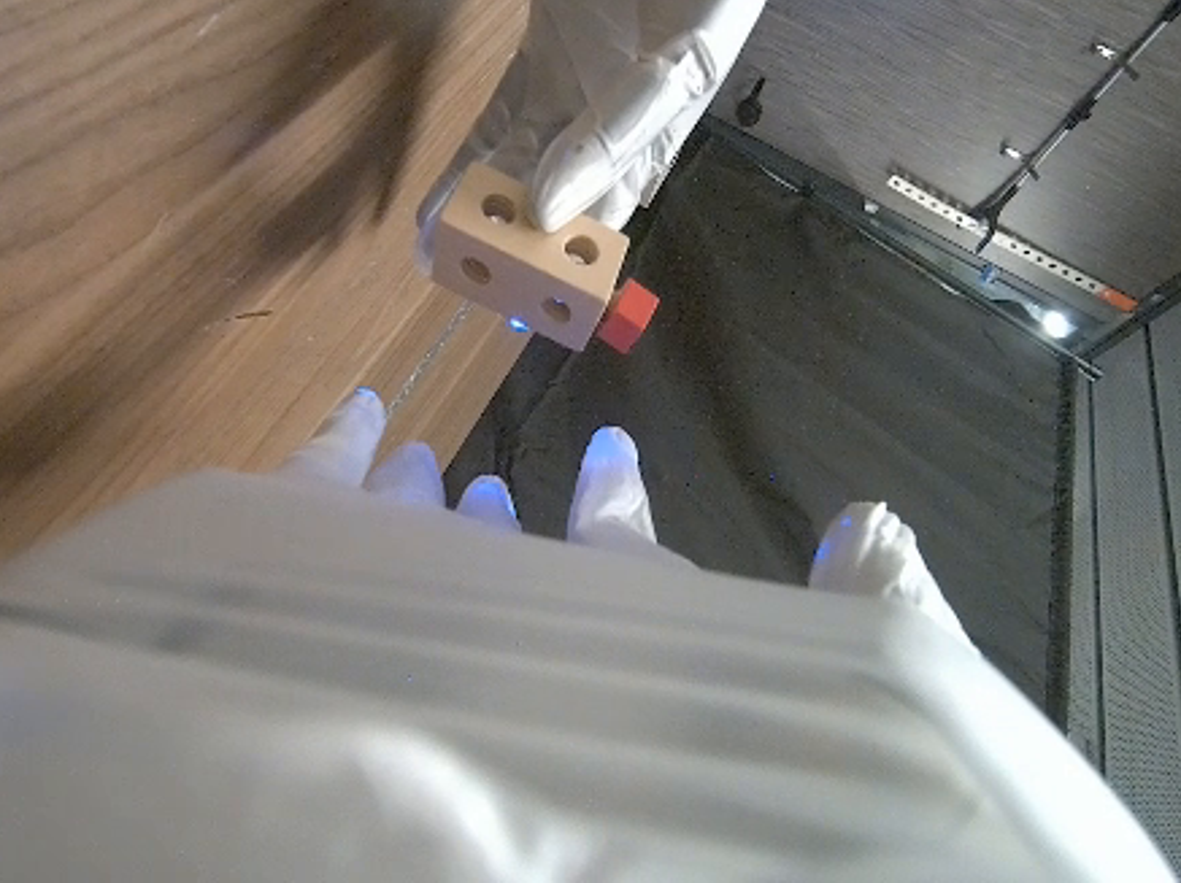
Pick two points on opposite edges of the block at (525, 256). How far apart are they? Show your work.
Physical size ≈ 6.3 cm
Opposite edges: (439, 213), (608, 298)
Apparent size = sqrt((608 - 439)^2 + (298 - 213)^2) = 189 px
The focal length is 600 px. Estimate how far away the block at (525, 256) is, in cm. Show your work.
Distance = focal length * physical size / apparent size = 600 * 6.3 / 189 = 20.0 cm
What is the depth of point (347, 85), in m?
0.245
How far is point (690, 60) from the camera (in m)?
0.207
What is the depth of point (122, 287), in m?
0.190
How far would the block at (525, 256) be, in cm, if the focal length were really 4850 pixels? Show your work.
Distance = focal length * physical size / apparent size = 4850 * 6.3 / 189 = 161.7 cm
